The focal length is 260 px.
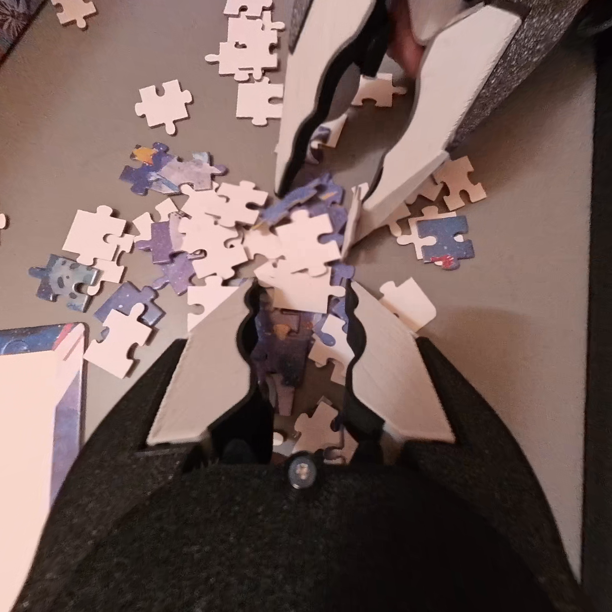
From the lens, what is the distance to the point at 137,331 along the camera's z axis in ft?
0.485

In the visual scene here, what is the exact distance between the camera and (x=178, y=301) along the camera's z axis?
6.09 inches

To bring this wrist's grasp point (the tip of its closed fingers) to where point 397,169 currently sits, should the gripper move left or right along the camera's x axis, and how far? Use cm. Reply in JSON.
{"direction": "right", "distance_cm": 4.2}

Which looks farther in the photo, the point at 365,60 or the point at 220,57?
the point at 220,57

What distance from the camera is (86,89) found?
0.590 ft

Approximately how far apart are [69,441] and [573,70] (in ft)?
1.311

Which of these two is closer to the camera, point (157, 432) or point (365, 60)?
point (157, 432)

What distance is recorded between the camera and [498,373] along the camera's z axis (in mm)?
146

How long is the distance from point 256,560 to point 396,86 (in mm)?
247

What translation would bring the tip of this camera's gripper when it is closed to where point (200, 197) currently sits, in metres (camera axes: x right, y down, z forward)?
(-0.068, -0.055, 0.012)

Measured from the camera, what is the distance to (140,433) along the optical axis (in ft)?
0.203

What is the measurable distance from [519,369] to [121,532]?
0.184 m

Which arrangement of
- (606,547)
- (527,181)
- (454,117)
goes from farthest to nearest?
(527,181), (606,547), (454,117)

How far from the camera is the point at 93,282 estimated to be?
15.3cm

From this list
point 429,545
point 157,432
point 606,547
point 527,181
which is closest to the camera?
point 429,545

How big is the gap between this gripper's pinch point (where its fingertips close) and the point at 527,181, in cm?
15.8

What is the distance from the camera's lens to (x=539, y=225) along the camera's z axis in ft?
0.528

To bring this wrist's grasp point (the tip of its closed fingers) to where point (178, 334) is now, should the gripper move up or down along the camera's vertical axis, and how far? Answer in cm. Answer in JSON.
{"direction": "down", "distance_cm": 3.1}

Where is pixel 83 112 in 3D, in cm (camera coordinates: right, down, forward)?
(-15.3, -13.3, 17.7)

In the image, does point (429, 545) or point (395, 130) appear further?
point (395, 130)

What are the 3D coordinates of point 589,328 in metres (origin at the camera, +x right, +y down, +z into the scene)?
(0.164, 0.013, 0.149)

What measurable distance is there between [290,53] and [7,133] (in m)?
0.202

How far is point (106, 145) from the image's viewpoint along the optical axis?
17.2 cm

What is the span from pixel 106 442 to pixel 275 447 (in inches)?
3.80

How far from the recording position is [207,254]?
0.158 metres

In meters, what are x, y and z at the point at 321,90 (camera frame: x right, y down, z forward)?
(0.007, -0.101, 0.121)
